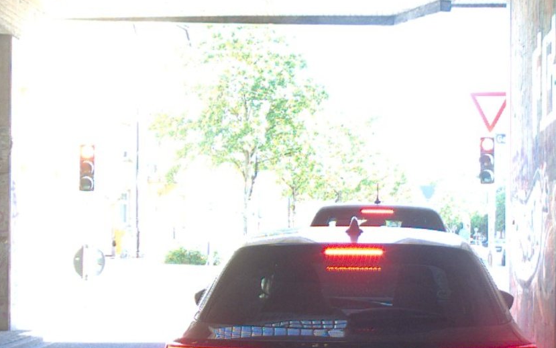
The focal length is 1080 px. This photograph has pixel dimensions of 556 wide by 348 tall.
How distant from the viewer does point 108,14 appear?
688 inches

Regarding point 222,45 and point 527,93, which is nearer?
point 527,93

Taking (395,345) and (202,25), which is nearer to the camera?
(395,345)

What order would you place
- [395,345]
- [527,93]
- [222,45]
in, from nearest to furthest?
[395,345], [527,93], [222,45]

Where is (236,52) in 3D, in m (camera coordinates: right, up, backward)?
(-2.04, 5.83, -55.96)

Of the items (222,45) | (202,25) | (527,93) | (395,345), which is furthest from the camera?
(222,45)

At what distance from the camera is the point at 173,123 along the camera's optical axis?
188ft

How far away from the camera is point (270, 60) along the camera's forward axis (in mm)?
55620

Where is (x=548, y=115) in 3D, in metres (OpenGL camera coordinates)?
(3.17, 0.66, -12.53)

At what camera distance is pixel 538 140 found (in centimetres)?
1325

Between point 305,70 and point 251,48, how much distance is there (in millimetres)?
2962

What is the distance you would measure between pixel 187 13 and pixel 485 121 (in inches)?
226

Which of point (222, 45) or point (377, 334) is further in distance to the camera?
point (222, 45)

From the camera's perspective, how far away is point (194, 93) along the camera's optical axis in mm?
60903

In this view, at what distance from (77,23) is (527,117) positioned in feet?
25.4

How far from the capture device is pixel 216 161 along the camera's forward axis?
61.7 m

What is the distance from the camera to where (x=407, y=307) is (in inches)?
172

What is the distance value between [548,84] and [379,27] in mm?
5650

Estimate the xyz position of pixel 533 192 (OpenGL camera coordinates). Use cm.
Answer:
(324, -21, -1349)

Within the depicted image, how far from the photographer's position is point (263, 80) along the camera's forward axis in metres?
56.1

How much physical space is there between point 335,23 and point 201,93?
1714 inches

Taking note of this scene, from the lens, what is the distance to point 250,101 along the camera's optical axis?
5495cm

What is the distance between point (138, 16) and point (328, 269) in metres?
13.4
